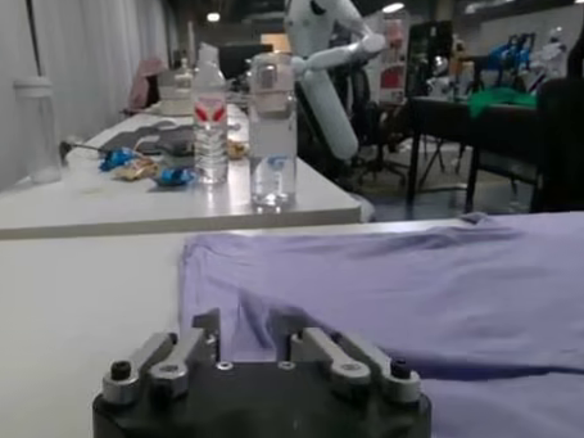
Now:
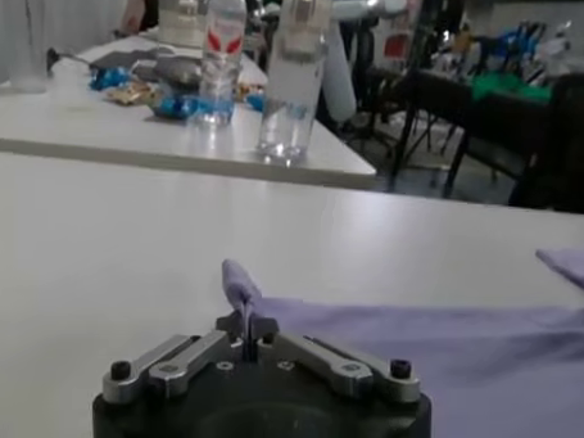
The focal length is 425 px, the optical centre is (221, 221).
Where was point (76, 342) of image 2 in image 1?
[94, 386]
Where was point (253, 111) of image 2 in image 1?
[249, 166]
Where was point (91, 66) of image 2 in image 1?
[99, 150]
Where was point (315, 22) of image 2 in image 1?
[280, 86]
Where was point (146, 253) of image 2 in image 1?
[152, 307]
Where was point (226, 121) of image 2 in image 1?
[222, 180]
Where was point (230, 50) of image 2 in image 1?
[216, 119]
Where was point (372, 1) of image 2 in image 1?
[353, 46]
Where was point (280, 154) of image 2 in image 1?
[272, 203]
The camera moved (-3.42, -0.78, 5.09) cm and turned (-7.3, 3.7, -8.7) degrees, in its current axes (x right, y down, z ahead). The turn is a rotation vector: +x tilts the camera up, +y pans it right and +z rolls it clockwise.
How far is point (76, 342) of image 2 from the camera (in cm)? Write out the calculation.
In image 1: (94, 386)
Lens distortion: small
Corrected for the turn = (94, 386) rotated by (7.3, -3.7, 8.7) degrees = (50, 307)
Parallax in y = 307 − 342 = -35 px
Pixels from centre = 307 − 221 = 86 px
Depth = (focal length × move down − pixels from centre × move ahead) ÷ parallax = (425 × (-0.78) − 86 × 5.09) ÷ (-35) = (-331.5 − 437.74) ÷ (-35) = -769.24 ÷ (-35) = 22.0 cm
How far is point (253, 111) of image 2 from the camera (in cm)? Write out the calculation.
In image 1: (249, 166)
Lens distortion: small
Corrected for the turn = (249, 166) rotated by (7.3, -3.7, 8.7) degrees = (234, 113)
Parallax in x = 234 − 253 = -19 px
Pixels from centre = 234 − 221 = 13 px
Depth = (focal length × move right − pixels from centre × move ahead) ÷ parallax = (425 × (-3.42) − 13 × 5.09) ÷ (-19) = (-1453.5 − 66.17) ÷ (-19) = -1519.67 ÷ (-19) = 80.0 cm
